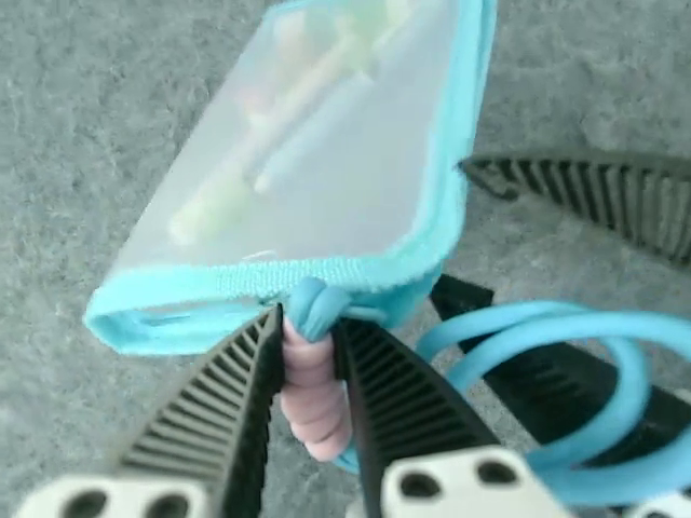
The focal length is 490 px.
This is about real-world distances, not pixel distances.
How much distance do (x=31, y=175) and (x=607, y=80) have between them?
28.6 centimetres

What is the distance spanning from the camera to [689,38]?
0.801ft

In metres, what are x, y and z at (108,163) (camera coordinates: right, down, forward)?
(-0.111, -0.045, 0.239)

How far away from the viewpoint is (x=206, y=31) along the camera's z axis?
24.8 cm

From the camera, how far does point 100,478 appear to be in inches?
2.95

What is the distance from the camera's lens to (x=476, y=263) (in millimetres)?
241

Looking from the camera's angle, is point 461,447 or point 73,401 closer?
point 461,447

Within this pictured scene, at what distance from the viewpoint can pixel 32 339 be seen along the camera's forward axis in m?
0.235

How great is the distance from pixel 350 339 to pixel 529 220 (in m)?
0.160

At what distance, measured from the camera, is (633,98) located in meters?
0.243

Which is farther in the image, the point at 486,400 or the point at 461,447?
the point at 486,400

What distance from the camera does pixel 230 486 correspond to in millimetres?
77

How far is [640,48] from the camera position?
0.243 metres

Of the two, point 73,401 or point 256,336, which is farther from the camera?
point 73,401

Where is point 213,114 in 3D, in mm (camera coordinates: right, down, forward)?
(-61, -70, 244)

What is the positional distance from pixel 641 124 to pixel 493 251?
9.7cm

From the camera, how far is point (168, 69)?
9.58 inches

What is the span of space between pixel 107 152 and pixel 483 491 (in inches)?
9.06

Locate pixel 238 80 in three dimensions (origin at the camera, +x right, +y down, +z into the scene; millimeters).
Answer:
(-49, -88, 246)

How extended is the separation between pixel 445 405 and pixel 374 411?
1.3cm

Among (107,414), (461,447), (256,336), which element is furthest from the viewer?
(107,414)

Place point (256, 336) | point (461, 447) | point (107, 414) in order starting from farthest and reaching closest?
1. point (107, 414)
2. point (256, 336)
3. point (461, 447)

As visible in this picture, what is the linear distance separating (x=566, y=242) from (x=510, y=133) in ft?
0.197
